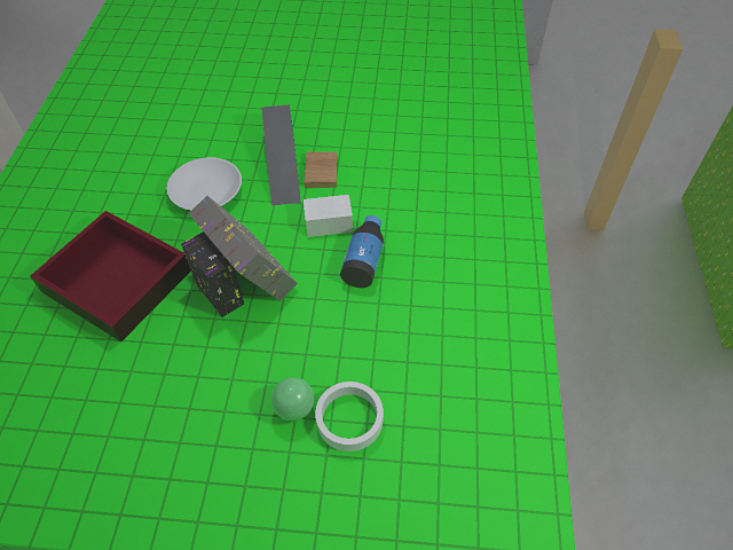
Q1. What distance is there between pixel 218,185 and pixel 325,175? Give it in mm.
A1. 196 mm

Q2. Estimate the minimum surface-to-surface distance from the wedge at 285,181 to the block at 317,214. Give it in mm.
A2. 34 mm

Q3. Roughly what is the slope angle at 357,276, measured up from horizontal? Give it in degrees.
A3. 90°

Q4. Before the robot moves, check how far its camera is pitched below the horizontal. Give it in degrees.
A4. 53°

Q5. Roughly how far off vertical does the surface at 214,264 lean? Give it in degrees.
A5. 90°

